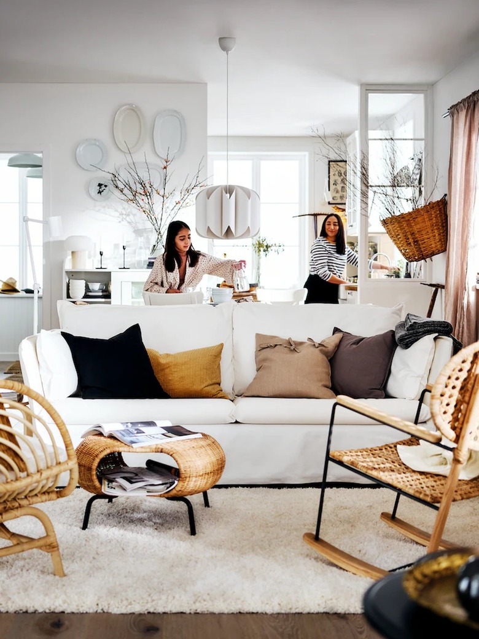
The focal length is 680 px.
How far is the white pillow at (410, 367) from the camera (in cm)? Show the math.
Endpoints: (426, 336), (411, 400)
Actual span ≈ 32.3 cm
Apparent span = sqrt((426 - 411)^2 + (400 - 336)^2) = 66 px
Depth = focal length * actual span / apparent span = 680 * 32.3 / 66 = 332.8 cm
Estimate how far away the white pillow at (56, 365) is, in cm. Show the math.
Endpoints: (49, 330), (64, 399)
Actual span ≈ 34.1 cm
Apparent span = sqrt((64 - 49)^2 + (399 - 330)^2) = 71 px
Depth = focal length * actual span / apparent span = 680 * 34.1 / 71 = 326.6 cm
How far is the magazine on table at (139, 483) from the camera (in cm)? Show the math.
Endpoints: (101, 481), (177, 481)
Actual span ≈ 29.0 cm
Apparent span = 177 - 101 = 76 px
Depth = focal length * actual span / apparent span = 680 * 29.0 / 76 = 259.5 cm
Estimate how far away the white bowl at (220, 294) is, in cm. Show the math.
Endpoints: (211, 295), (232, 295)
Actual span ≈ 15.7 cm
Apparent span = 232 - 211 = 21 px
Depth = focal length * actual span / apparent span = 680 * 15.7 / 21 = 508.4 cm
